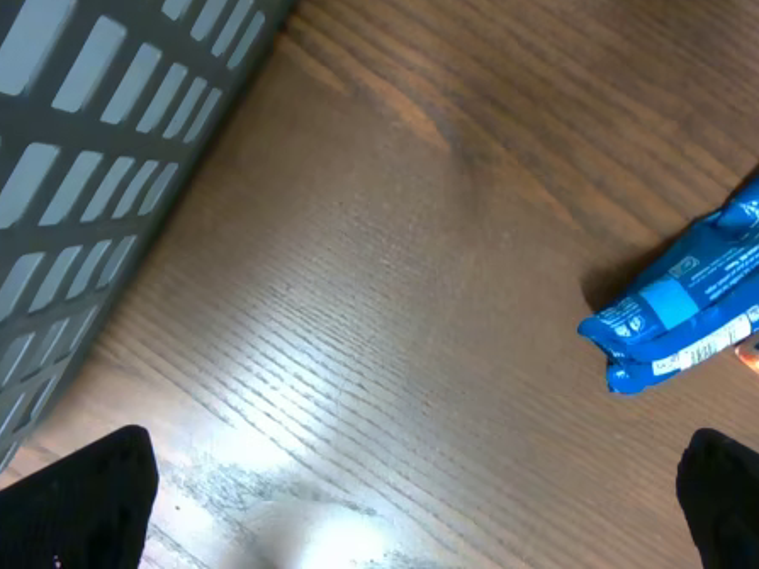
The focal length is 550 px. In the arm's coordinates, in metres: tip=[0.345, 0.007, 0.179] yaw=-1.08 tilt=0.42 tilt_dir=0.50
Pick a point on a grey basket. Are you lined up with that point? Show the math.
Grey basket: pixel (60, 67)
Where the gripper would land: (411, 314)
Offset right in the image: about -0.086 m
Offset up in the image: about 0.080 m
Image right, in the arm's axes = (cos(yaw), sin(yaw)) = (cos(-1.08), sin(-1.08)) = (0.471, -0.882)
Image up, in the arm's axes = (-sin(yaw), cos(yaw)) = (0.882, 0.471)
Move = offset right * image right + offset up * image up = -0.086 * (0.471, -0.882) + 0.080 * (0.882, 0.471) = (0.030, 0.114) m
Goal = tip + move = (0.345, 0.007) + (0.030, 0.114) = (0.375, 0.121) m
Distance to move = sqrt(0.030^2 + 0.114^2) = 0.118 m
Lined up (within 0.02 m)? 0.118 >= 0.02, so no
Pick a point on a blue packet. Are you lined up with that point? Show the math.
Blue packet: pixel (758, 257)
Where the gripper would land: (411, 314)
Offset right in the image: about 0.161 m
Offset up in the image: about 0.032 m
Image right, in the arm's axes = (cos(yaw), sin(yaw)) = (cos(-1.08), sin(-1.08)) = (0.471, -0.882)
Image up, in the arm's axes = (-sin(yaw), cos(yaw)) = (0.882, 0.471)
Move = offset right * image right + offset up * image up = 0.161 * (0.471, -0.882) + 0.032 * (0.882, 0.471) = (0.104, -0.127) m
Goal = tip + move = (0.345, 0.007) + (0.104, -0.127) = (0.449, -0.120) m
Distance to move = sqrt(0.104^2 + (-0.127)^2) = 0.164 m
Lined up (within 0.02 m)? 0.164 >= 0.02, so no
